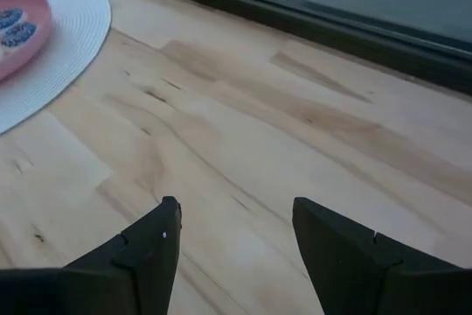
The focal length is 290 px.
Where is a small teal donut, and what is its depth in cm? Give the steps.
Location: (20, 33)
Opposite edges: (2, 45), (33, 24)
Size in pixels = √((33 - 2)² + (45 - 24)²) = 37 px
Real size ≈ 4.4 cm
Distance from the camera = focal length × real size / size in pixels = 290 × 4.4 / 37 = 34.5 cm
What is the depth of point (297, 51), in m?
0.281
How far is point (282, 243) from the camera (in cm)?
18.2
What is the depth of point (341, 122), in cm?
22.6
